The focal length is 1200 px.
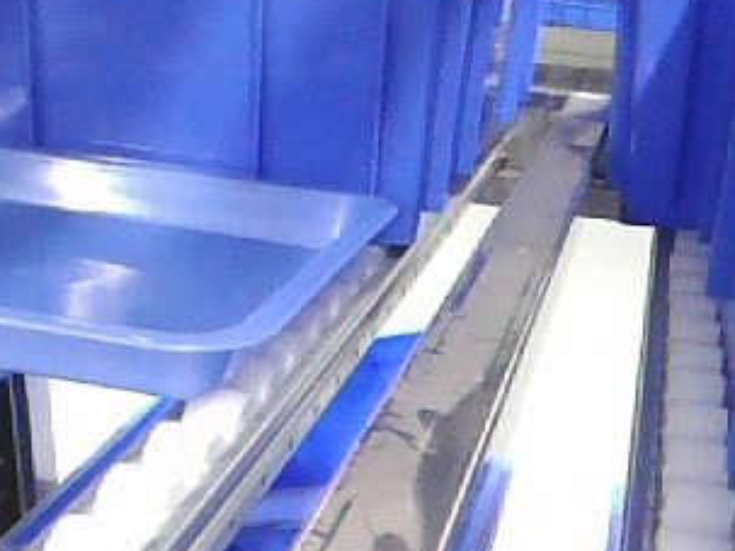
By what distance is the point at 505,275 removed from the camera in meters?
0.54

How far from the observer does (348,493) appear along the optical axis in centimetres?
34.1

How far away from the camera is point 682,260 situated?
66.9cm

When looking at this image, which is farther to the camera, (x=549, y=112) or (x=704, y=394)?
(x=549, y=112)

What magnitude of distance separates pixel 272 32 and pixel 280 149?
0.206 ft

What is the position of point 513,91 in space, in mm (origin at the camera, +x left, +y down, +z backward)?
(-105, -134, -898)

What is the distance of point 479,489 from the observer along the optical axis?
1.190ft

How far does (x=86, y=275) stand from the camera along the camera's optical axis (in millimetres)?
570

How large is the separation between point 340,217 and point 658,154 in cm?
21.0

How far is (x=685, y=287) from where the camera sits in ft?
2.04

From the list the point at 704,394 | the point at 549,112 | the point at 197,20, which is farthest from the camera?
the point at 549,112

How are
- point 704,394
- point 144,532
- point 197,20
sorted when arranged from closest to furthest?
point 144,532 → point 704,394 → point 197,20

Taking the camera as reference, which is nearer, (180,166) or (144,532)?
(144,532)

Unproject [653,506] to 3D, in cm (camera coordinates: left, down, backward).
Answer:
(-9.9, 8.0, -42.1)

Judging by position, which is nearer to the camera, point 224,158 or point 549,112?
point 224,158

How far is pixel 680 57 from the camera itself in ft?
2.29

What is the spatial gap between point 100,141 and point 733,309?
356 millimetres

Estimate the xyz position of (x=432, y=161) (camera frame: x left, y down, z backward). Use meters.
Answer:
(-0.035, -0.062, -0.658)

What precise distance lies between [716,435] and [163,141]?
1.157 feet

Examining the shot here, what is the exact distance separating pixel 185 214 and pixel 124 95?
0.08 meters

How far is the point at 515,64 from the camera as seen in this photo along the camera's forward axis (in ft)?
2.89

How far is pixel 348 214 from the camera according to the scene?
619 millimetres
